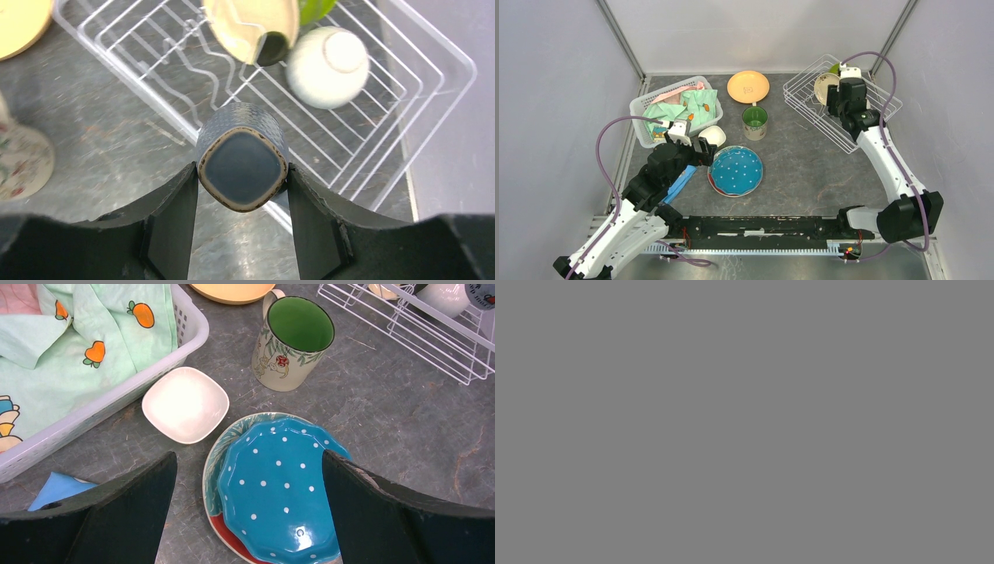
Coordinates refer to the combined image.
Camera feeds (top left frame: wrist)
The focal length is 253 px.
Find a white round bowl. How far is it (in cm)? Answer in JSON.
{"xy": [327, 67], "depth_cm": 32.0}
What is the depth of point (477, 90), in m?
0.327
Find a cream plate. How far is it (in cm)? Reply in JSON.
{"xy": [252, 26], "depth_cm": 34.6}
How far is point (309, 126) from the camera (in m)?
0.396
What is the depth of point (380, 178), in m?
0.400
